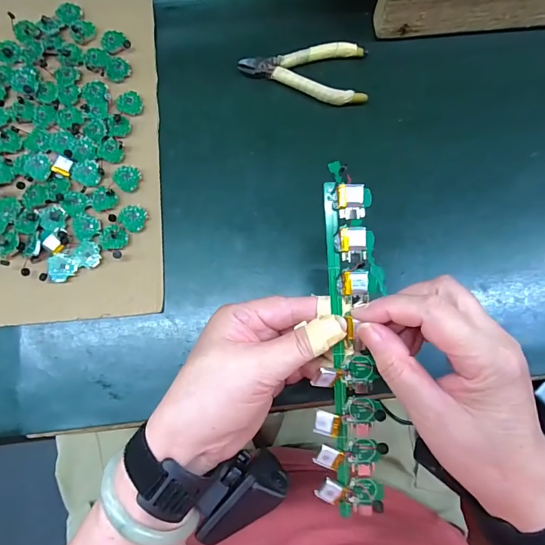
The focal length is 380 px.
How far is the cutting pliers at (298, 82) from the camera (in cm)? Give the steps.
Edges: (238, 61), (364, 56)
Actual span across the line of sight: about 12.5 cm
Span in pixels = sqrt((364 - 238)^2 + (61 - 56)^2) = 126 px
Depth = focal length * actual span / span in pixels = 380 * 12.5 / 126 = 37.7 cm
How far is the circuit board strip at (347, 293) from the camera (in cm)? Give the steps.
Edges: (344, 166), (344, 515)
Actual span across the line of sight: about 22.7 cm
Span in pixels = 515 - 166 = 349 px
Depth = focal length * actual span / span in pixels = 380 * 22.7 / 349 = 24.7 cm
